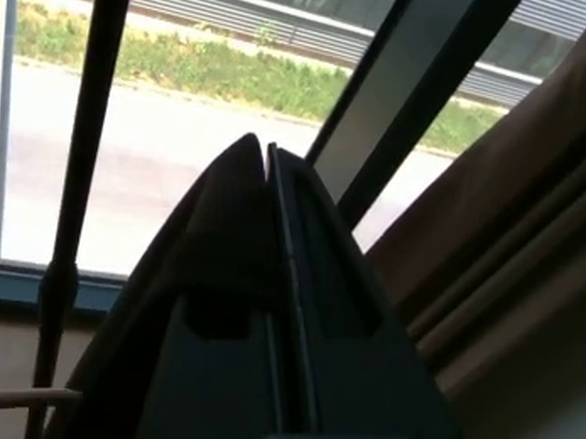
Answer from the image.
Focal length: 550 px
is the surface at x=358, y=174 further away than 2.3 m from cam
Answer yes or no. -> No
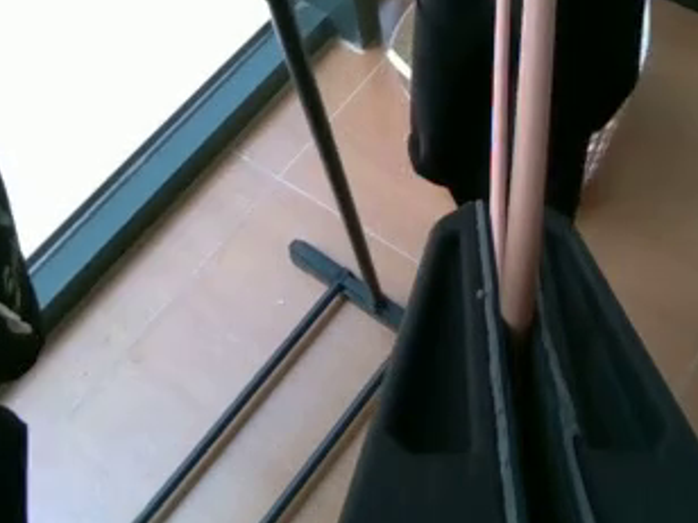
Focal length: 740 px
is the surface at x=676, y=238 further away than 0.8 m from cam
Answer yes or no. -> Yes
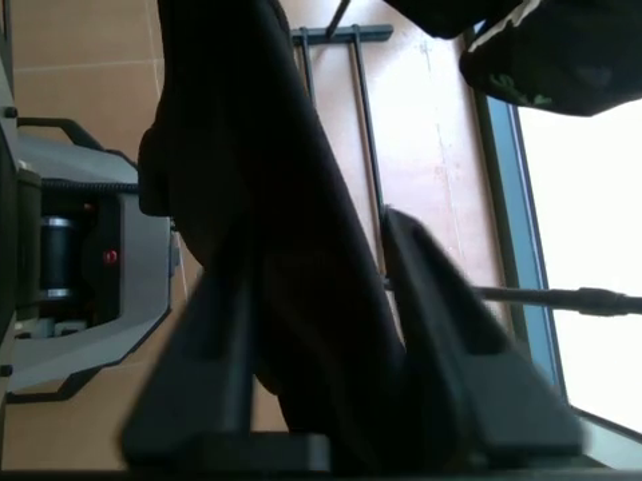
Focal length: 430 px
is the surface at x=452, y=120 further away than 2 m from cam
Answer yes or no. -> No
